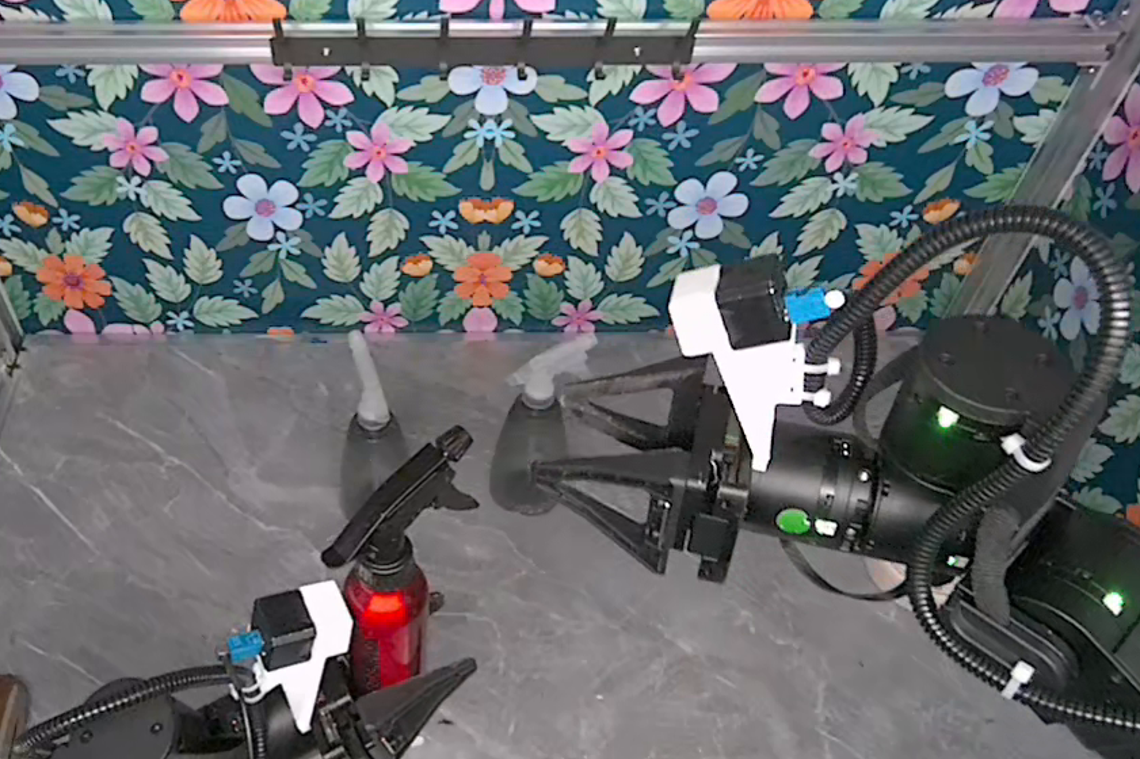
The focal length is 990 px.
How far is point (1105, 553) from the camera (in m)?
0.423
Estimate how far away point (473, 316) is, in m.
1.243
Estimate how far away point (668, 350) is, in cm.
122.7
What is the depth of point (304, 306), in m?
1.239
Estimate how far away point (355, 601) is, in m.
0.535
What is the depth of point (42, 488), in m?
1.093
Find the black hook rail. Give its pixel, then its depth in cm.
(361, 52), 93.4 cm
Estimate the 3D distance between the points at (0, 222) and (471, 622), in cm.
70.2
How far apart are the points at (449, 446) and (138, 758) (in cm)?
22.4
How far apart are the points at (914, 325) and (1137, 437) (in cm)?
33.5
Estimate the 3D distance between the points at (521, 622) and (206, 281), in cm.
56.0
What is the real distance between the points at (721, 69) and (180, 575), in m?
0.753
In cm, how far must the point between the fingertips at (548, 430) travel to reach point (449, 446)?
5.7
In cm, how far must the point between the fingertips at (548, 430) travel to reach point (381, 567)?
11.2
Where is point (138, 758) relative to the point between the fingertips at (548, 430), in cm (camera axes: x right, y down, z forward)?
-21.0, 16.7, -1.2
